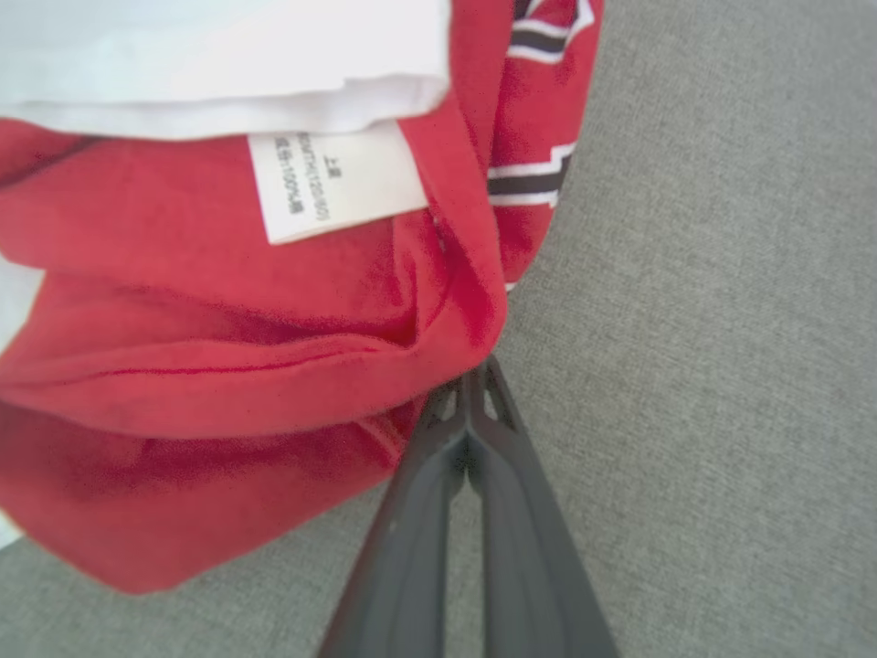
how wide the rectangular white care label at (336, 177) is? I'd say 0.7 in.
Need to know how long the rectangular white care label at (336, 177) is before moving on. About 1.2 in, I think.
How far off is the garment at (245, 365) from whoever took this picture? Approximately 3.1 in.
